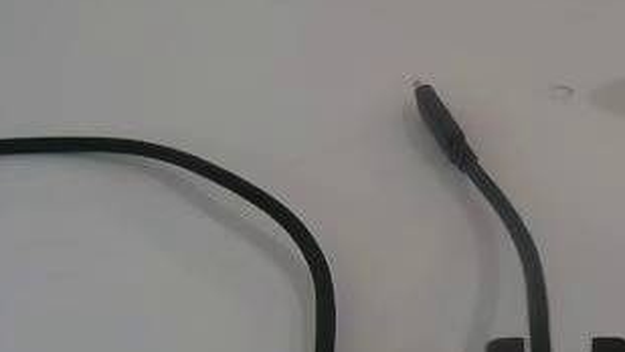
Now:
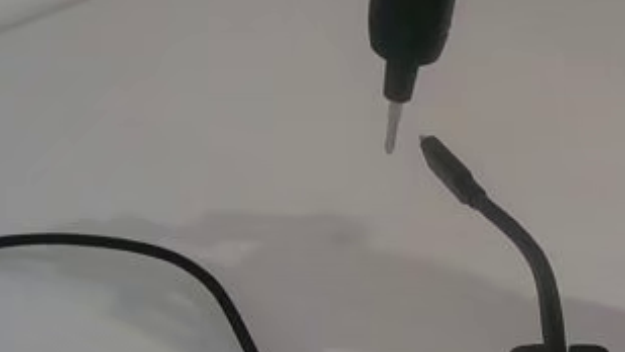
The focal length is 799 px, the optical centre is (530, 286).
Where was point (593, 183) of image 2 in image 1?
out of view
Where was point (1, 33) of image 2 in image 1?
out of view
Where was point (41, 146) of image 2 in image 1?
[175, 2]
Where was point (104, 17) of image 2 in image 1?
out of view
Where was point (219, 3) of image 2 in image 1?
out of view
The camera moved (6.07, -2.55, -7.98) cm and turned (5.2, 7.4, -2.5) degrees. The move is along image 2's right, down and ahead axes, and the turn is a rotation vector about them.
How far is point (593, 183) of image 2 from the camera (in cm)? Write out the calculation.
In image 1: out of view, so can't triangulate
Estimated depth ~ 42.8 cm
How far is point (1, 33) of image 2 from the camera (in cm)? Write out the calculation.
In image 1: out of view, so can't triangulate
Estimated depth ~ 46.1 cm
